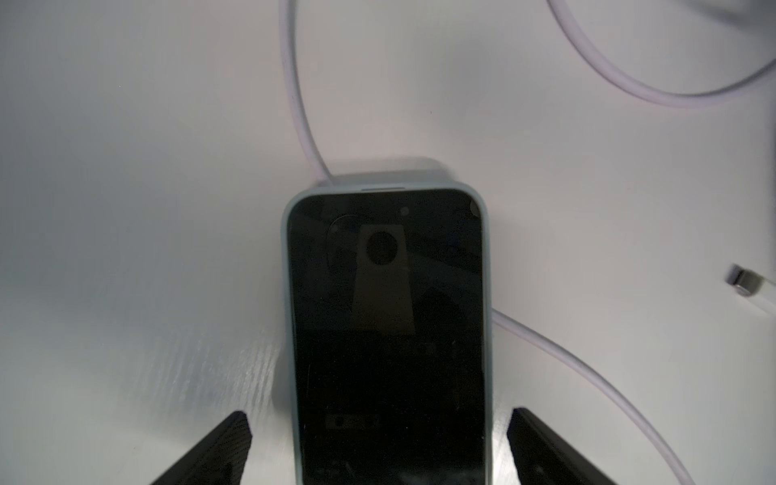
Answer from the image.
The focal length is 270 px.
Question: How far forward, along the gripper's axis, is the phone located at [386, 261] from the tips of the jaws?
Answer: 2.1 cm

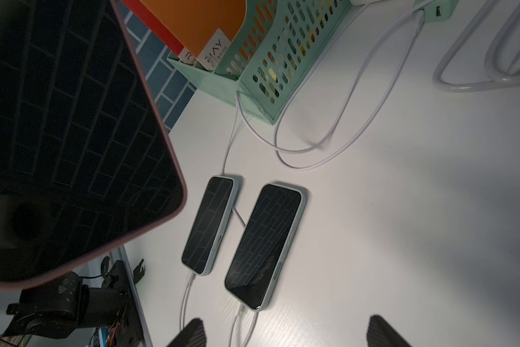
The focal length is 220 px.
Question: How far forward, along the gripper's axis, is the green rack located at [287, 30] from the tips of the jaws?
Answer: 31.6 cm

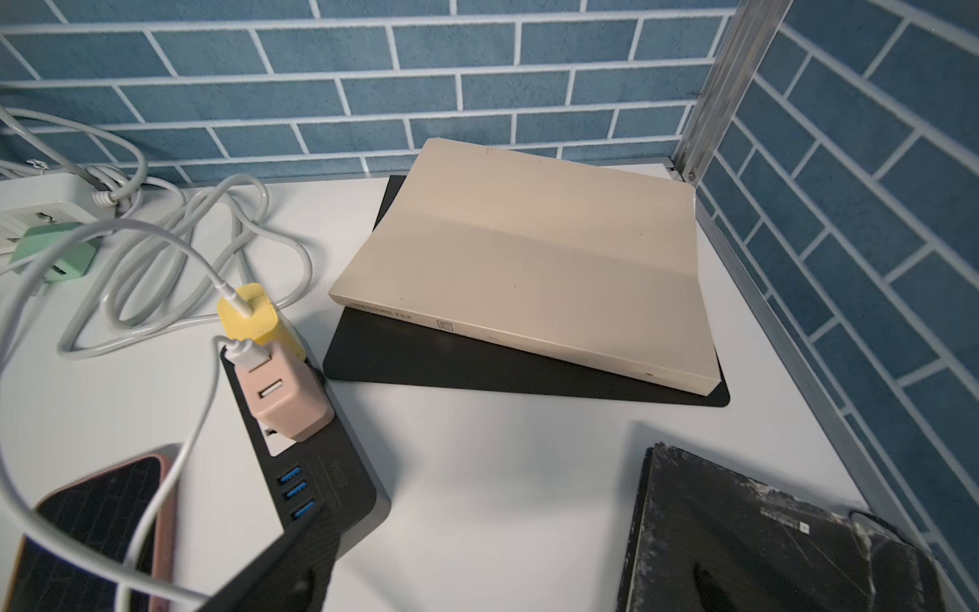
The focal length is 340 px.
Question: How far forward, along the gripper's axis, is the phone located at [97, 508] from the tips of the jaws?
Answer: 7.7 cm

